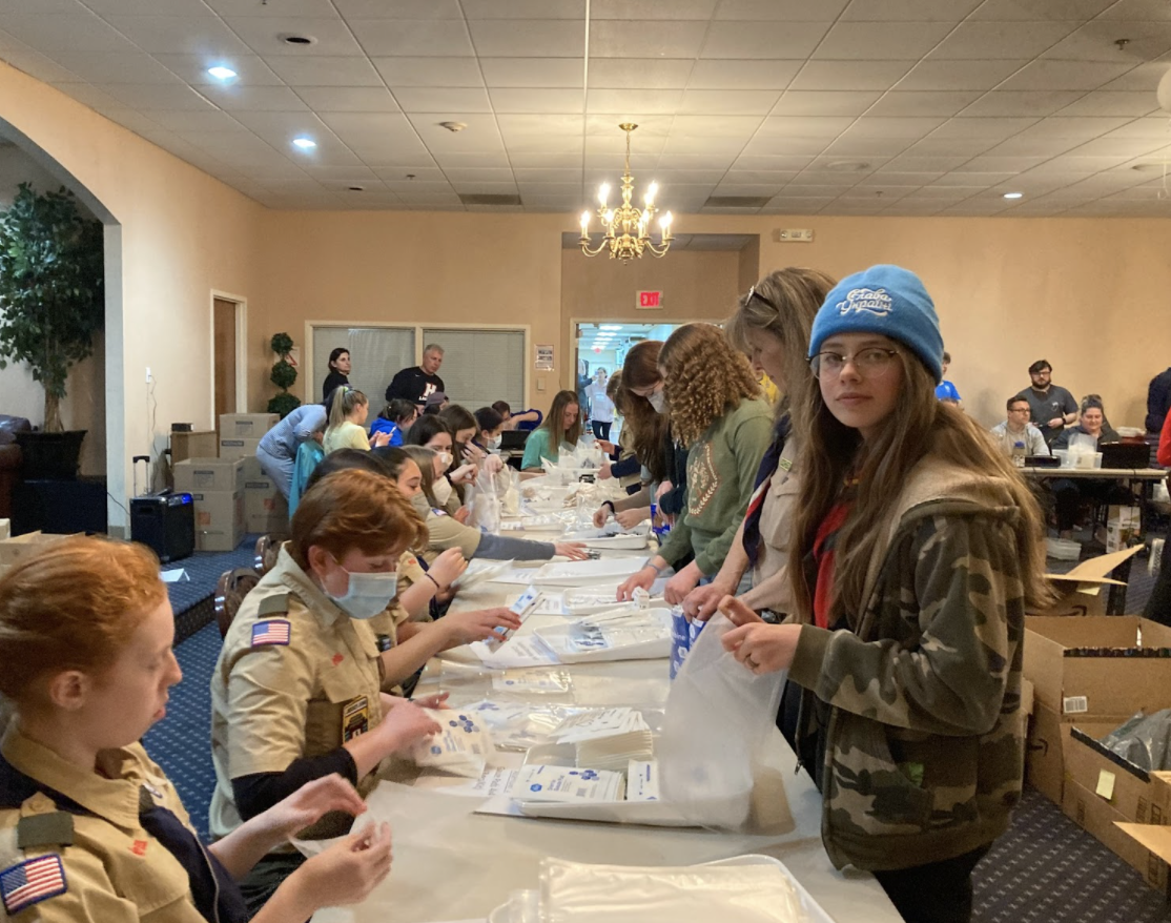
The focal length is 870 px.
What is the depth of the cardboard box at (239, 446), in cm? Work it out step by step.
Opposite edges: (219, 444), (258, 445)
Real size ≈ 32.6 cm
Size in the image = sqrt((258 - 219)^2 + (445 - 444)^2) = 39 px
Depth = focal length * real size / size in the image = 870 * 32.6 / 39 = 727.2 cm
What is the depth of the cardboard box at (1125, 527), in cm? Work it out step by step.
Opposite edges: (1123, 505), (1123, 549)
Real size ≈ 31.5 cm
Size in the image = 549 - 505 = 44 px
Depth = focal length * real size / size in the image = 870 * 31.5 / 44 = 622.8 cm
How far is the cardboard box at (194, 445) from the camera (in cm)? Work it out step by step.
Opposite edges: (170, 447), (218, 447)
Real size ≈ 38.1 cm
Size in the image = 218 - 170 = 48 px
Depth = focal length * real size / size in the image = 870 * 38.1 / 48 = 690.6 cm
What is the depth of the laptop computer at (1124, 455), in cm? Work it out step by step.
Opposite edges: (1098, 449), (1150, 449)
Real size ≈ 36.7 cm
Size in the image = 1150 - 1098 = 52 px
Depth = focal length * real size / size in the image = 870 * 36.7 / 52 = 614.0 cm
